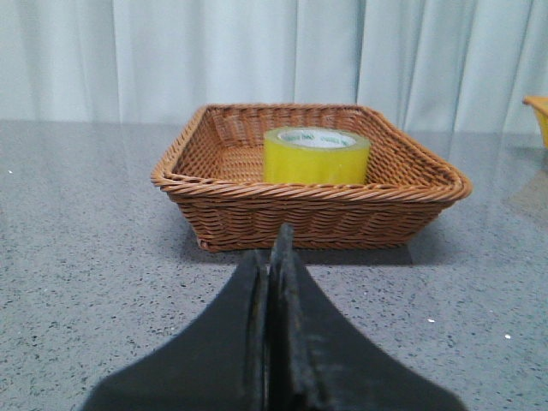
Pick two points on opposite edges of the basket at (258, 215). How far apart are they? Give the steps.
Physical size ≈ 24.0 cm
Edges: (151, 179), (461, 172)
Size in the image = √((461 - 151)² + (179 - 172)²) = 310 px
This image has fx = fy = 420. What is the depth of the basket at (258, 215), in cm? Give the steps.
Depth = focal length · physical size / size in the image = 420 · 24.0 / 310 = 32.5 cm
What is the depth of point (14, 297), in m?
0.279
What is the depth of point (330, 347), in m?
0.071
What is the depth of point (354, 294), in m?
0.290
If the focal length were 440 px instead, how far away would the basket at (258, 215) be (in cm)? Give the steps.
Depth = focal length · physical size / size in the image = 440 · 24.0 / 310 = 34.1 cm
